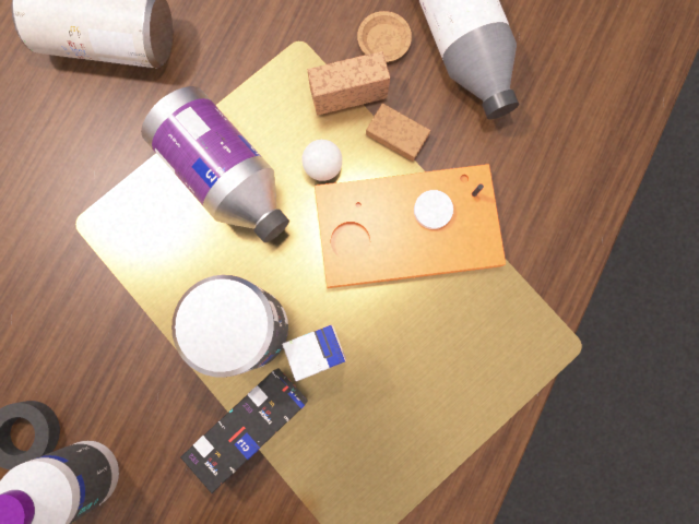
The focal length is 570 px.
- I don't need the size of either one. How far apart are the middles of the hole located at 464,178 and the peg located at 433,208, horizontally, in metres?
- roughly 0.043 m
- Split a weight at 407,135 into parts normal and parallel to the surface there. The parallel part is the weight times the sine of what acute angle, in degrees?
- roughly 0°
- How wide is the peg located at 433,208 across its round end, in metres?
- roughly 0.034 m
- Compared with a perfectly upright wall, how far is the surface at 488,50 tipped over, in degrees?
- roughly 60°
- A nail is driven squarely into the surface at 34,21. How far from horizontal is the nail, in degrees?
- roughly 53°
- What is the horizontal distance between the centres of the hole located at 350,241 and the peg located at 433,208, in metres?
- roughly 0.080 m
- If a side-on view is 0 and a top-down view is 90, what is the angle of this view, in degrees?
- roughly 82°
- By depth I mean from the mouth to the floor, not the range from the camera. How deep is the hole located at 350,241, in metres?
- roughly 0.007 m
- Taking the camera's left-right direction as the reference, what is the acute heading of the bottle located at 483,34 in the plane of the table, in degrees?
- roughly 71°
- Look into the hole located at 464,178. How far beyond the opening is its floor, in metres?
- roughly 0.004 m
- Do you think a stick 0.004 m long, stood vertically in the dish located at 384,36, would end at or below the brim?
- yes
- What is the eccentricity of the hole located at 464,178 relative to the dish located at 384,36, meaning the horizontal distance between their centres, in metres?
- roughly 0.160 m
